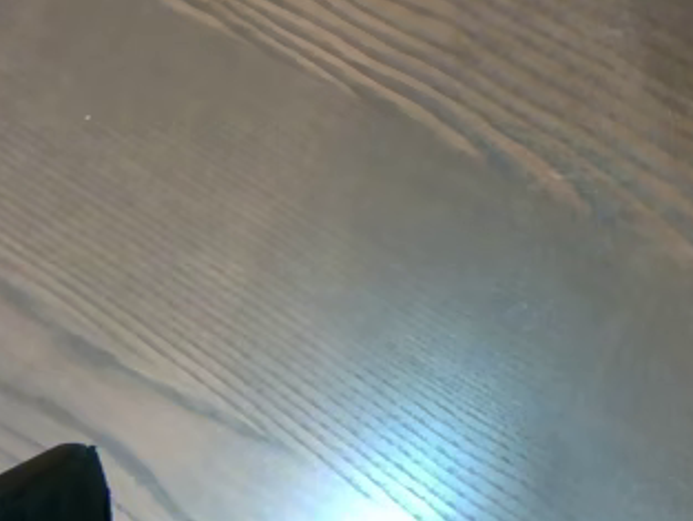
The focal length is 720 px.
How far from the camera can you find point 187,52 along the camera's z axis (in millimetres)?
416

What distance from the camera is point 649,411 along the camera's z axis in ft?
1.075

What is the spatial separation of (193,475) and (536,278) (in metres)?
0.216

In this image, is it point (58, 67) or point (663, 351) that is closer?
point (663, 351)

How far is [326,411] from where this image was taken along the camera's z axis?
15.17 inches

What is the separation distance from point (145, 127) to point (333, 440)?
0.666ft

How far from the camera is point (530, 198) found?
0.348 m

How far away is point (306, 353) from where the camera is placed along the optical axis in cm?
39.0

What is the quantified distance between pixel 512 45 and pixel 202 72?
0.173 meters

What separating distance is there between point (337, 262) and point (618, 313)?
0.479 ft

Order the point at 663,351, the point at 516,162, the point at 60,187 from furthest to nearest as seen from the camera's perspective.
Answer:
the point at 60,187 → the point at 516,162 → the point at 663,351

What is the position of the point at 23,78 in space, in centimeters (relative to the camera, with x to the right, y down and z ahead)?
(-18.7, -10.8, 45.4)

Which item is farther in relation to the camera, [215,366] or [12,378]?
[12,378]

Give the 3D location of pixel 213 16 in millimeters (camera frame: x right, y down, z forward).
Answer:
(-72, -135, 411)

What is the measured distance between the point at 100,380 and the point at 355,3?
25.3 cm

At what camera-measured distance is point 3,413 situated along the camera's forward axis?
45.6cm

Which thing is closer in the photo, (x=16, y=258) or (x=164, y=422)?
(x=164, y=422)

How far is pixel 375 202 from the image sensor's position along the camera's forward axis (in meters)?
0.377

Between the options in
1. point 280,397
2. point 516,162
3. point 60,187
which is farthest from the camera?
point 60,187

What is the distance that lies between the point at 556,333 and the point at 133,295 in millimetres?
235

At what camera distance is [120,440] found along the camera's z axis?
42.8cm

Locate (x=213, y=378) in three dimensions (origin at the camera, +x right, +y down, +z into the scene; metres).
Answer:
(-0.070, 0.063, 0.408)

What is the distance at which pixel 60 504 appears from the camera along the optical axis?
0.093 meters
